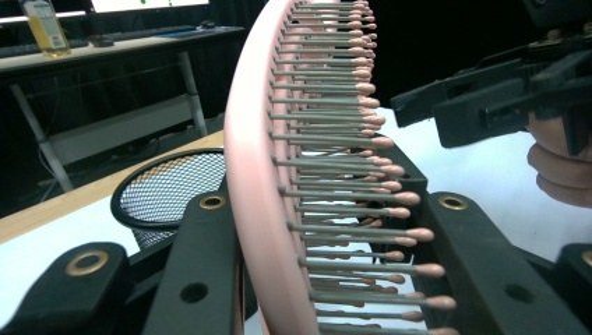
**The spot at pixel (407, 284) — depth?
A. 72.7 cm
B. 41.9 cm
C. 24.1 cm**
C. 24.1 cm

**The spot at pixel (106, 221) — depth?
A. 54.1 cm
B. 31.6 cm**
B. 31.6 cm

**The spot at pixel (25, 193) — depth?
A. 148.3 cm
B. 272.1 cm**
A. 148.3 cm

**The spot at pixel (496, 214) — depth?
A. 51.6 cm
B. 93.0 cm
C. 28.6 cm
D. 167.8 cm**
C. 28.6 cm

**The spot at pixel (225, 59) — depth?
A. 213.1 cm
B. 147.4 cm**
A. 213.1 cm

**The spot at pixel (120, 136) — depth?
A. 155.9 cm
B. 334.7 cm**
A. 155.9 cm

